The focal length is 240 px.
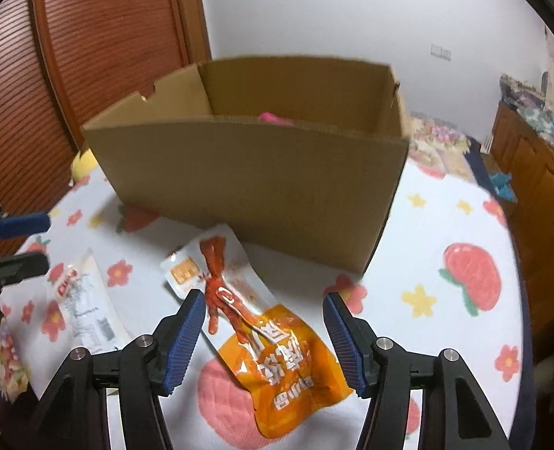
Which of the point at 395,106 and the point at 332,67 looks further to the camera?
the point at 332,67

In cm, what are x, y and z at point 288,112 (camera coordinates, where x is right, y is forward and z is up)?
(1.9, 34.5, 17.4)

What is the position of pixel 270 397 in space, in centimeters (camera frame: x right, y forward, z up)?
(-0.3, 12.2, -10.7)

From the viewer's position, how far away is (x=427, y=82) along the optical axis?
1.372 meters

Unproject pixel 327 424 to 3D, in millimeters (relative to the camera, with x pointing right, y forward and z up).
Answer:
(35, 114, -129)

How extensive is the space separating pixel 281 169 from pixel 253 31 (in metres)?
2.152

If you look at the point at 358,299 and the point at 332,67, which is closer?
the point at 358,299

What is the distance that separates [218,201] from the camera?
18.6 centimetres

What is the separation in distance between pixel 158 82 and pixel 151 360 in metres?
0.348

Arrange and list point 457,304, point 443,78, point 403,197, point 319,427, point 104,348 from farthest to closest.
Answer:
point 443,78
point 403,197
point 457,304
point 104,348
point 319,427

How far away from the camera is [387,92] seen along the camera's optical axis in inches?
8.40

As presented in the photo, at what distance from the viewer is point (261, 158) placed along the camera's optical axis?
0.448 feet

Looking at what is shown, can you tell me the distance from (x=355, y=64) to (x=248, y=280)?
11.58 inches

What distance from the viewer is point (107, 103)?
0.692 meters

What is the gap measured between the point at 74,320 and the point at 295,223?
227mm

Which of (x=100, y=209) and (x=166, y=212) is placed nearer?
(x=166, y=212)

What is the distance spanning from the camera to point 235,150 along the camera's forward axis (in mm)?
139

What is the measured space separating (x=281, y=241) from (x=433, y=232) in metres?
0.160

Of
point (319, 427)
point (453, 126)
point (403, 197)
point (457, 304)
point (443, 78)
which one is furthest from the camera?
point (453, 126)

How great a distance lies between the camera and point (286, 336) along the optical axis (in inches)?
5.60

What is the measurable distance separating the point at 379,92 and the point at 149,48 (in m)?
1.062

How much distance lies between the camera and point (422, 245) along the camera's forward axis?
0.204 meters

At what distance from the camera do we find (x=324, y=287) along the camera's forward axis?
0.185m
